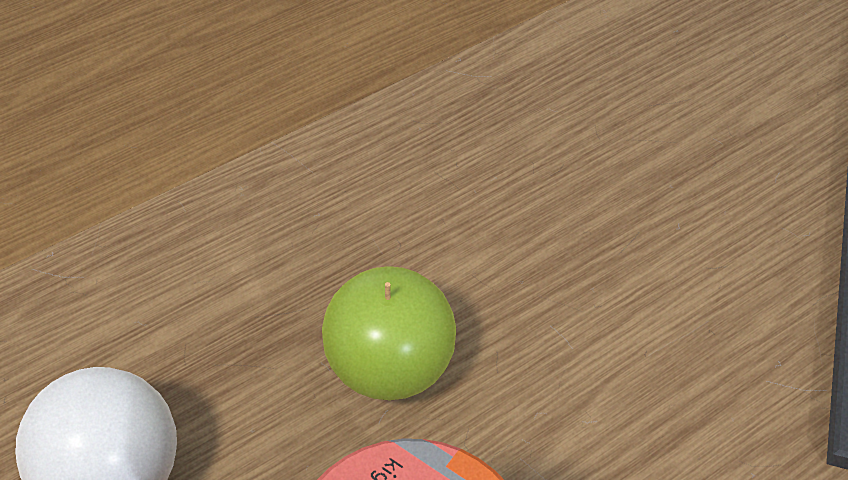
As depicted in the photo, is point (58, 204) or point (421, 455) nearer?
point (421, 455)

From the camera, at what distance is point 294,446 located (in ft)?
1.627

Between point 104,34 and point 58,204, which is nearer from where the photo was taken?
point 58,204

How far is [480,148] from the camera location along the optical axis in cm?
61.5

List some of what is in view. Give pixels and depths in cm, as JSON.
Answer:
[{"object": "ball", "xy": [97, 429], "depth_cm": 42.9}]

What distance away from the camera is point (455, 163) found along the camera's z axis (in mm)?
607

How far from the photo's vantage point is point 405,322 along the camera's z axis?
472 millimetres

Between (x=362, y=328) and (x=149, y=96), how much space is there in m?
1.317

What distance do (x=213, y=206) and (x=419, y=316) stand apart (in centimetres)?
16.8

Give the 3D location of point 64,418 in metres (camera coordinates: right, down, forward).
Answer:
(-0.146, 0.072, 0.430)

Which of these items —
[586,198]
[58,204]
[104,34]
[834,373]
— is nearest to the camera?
[834,373]

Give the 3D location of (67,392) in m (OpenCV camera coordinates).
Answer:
(-0.148, 0.063, 0.438)

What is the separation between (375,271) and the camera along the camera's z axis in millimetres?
493

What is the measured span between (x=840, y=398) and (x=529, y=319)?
0.152 m

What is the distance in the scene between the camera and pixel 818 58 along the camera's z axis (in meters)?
0.665

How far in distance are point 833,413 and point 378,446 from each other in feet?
0.825

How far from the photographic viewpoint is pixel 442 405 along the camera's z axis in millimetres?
510

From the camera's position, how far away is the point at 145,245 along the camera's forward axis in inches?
22.40
